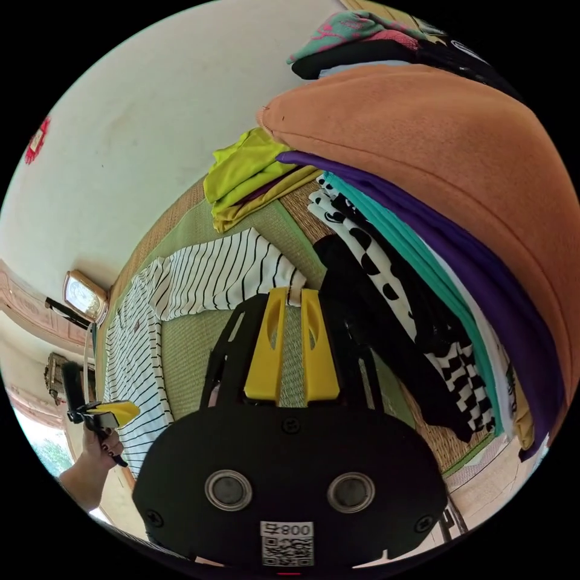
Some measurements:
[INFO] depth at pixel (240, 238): 29.0 centimeters.
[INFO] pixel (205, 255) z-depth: 32.2 centimeters.
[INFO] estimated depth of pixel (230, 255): 28.5 centimeters.
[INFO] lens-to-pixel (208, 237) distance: 36.1 centimeters.
